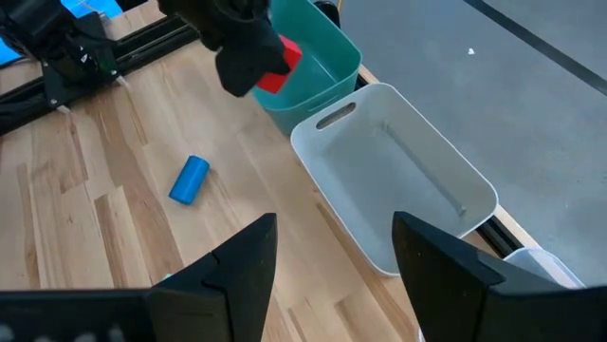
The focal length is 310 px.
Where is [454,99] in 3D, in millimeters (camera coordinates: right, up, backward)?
(693, 346, -1456)

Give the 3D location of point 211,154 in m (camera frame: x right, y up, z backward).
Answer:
(-0.143, 0.026, -0.450)

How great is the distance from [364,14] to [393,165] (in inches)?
66.24

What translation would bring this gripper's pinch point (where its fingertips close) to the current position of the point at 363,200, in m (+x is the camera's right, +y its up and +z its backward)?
(0.058, -0.018, -0.279)

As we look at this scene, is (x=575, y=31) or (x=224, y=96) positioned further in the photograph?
(x=575, y=31)

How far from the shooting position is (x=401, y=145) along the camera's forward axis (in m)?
0.41

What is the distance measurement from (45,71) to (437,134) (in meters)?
0.66

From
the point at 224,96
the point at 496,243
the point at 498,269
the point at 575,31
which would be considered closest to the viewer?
the point at 498,269

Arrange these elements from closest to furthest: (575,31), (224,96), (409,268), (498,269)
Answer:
(498,269), (409,268), (224,96), (575,31)

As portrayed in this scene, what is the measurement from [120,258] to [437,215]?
40.1 centimetres

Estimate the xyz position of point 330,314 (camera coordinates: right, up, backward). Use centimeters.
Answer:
(2.3, -15.7, -33.7)

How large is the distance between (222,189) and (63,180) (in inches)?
10.16

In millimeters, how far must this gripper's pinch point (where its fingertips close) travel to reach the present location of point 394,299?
272

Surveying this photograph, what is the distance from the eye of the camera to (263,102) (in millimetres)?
466

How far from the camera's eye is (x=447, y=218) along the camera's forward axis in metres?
0.36

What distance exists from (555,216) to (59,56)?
1545 mm

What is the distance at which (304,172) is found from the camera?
0.42 meters

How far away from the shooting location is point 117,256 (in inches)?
15.50

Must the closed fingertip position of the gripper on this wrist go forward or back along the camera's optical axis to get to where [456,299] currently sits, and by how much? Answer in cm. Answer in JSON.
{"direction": "back", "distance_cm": 4.2}

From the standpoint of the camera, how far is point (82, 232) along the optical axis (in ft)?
1.37

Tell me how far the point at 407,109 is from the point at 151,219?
35.9 cm

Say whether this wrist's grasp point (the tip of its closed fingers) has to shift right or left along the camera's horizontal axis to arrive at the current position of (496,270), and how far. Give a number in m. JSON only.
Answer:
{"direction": "right", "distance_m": 0.029}

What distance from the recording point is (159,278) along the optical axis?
14.74 inches

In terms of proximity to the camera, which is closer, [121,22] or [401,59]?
[121,22]

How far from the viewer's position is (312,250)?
371mm

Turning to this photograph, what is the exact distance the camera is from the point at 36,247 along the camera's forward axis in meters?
0.41

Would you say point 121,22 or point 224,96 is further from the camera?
point 121,22
